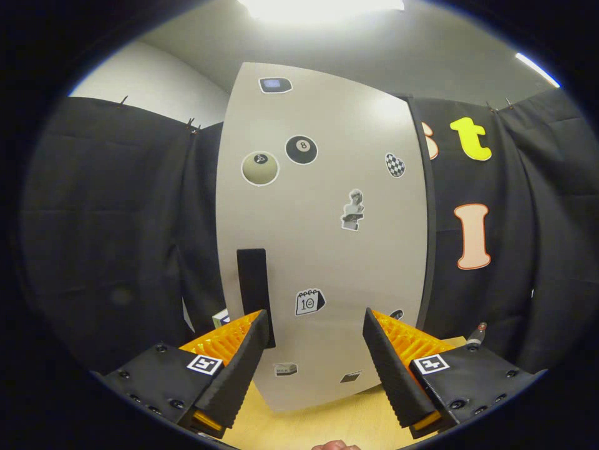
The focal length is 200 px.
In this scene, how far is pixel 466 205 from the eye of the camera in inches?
26.11

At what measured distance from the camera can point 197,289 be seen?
906 millimetres

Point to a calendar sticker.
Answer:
(309,302)

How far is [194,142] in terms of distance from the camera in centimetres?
102.6

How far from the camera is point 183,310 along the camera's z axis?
882mm

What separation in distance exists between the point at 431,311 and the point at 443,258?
0.286 metres

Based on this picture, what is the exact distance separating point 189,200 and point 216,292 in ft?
1.791

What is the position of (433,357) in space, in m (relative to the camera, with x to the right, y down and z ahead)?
(0.059, 0.069, 0.058)

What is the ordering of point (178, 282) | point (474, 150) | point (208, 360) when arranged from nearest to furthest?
point (208, 360) → point (474, 150) → point (178, 282)

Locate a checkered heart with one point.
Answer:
(395, 165)

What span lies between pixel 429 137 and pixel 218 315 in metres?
1.215

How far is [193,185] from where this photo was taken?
3.143ft

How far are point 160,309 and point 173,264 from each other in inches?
11.05

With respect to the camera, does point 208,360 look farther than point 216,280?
No

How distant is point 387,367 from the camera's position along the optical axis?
75mm

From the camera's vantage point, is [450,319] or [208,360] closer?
[208,360]

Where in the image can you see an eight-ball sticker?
(301, 149)

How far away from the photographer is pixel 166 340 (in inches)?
28.94

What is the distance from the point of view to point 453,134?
2.233ft

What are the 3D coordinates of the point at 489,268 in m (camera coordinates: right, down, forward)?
(0.836, 0.213, 0.592)
